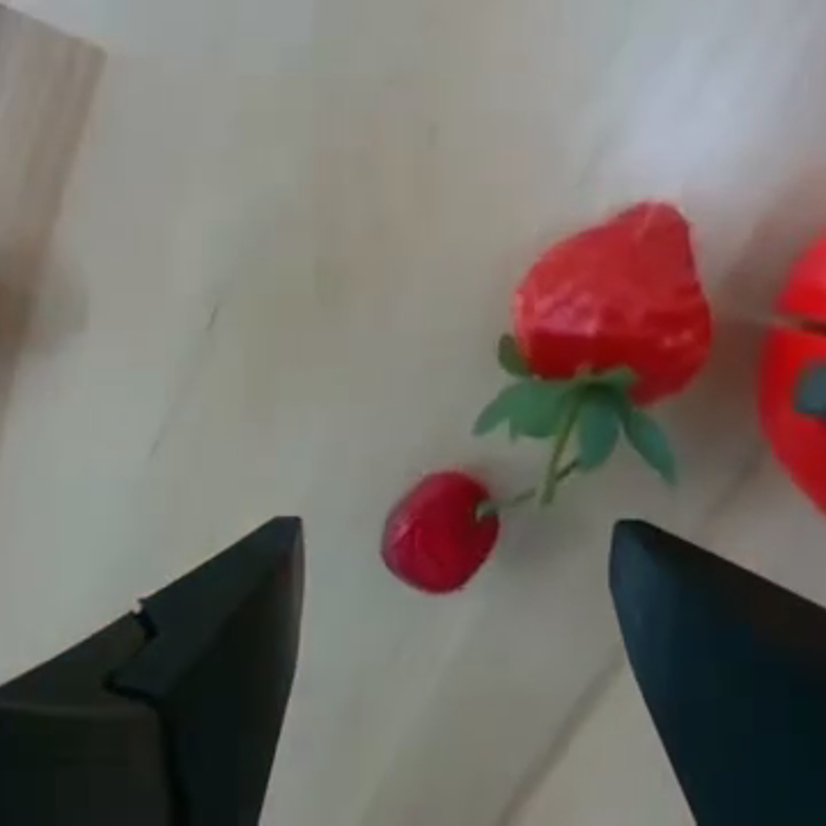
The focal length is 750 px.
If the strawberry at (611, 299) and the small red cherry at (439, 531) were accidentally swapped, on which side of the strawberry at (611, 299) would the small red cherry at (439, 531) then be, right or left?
right
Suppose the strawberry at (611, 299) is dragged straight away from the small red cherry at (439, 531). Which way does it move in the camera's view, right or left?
right
